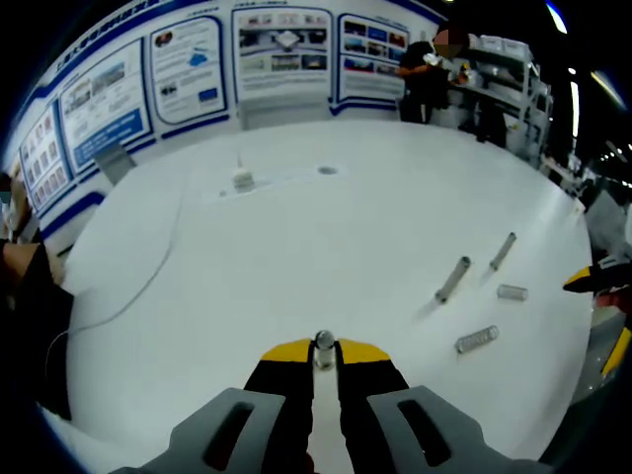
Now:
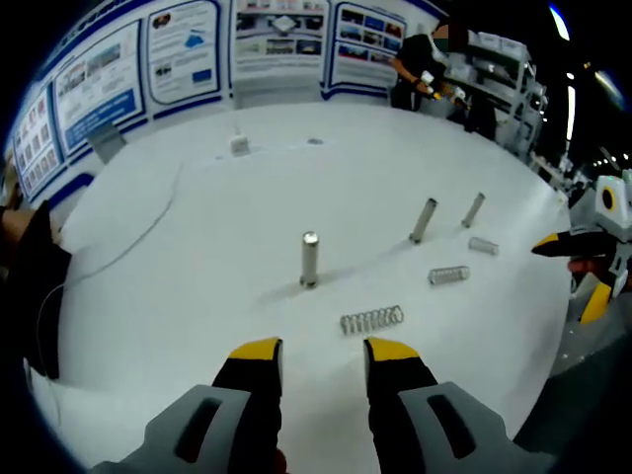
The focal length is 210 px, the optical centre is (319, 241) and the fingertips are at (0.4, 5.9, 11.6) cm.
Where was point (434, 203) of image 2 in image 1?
[467, 264]
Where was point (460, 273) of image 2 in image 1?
[489, 333]
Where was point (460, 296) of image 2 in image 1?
[489, 357]
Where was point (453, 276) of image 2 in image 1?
[482, 338]
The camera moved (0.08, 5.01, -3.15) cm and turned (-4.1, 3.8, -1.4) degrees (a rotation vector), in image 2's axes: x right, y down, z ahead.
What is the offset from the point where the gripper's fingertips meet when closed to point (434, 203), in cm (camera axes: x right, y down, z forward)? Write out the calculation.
Match in image 1: (467, 264)
Lens distortion: too large to triangulate
Estimated depth ~ 19.3 cm
Right of the camera ~ 12.0 cm
Down from the camera ~ -4.0 cm
Offset = (right, down, depth) - fingertips = (12.0, -4.0, 19.3) - (0.4, 5.9, 11.6) = (11.6, -9.9, 7.7) cm
Would closing now pinch that exact spot? no
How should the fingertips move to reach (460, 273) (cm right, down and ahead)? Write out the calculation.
Match in image 1: (489, 333)
Lens distortion: too large to triangulate
Estimated depth ~ 19.2 cm
Right of the camera ~ 15.6 cm
Down from the camera ~ 3.5 cm
Offset = (right, down, depth) - fingertips = (15.6, 3.5, 19.2) - (0.4, 5.9, 11.6) = (15.2, -2.4, 7.6) cm
Would closing now pinch that exact spot? no
